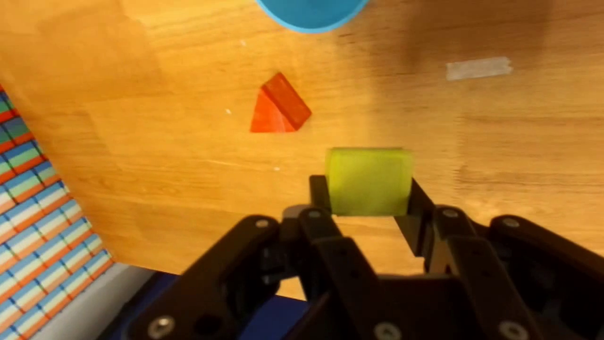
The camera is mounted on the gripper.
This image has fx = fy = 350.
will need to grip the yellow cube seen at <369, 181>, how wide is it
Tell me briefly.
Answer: About 36 millimeters, judging by the image.
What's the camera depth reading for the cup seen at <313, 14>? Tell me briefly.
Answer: Somewhere near 227 millimeters.
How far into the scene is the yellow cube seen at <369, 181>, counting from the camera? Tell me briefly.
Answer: About 148 millimeters from the camera.
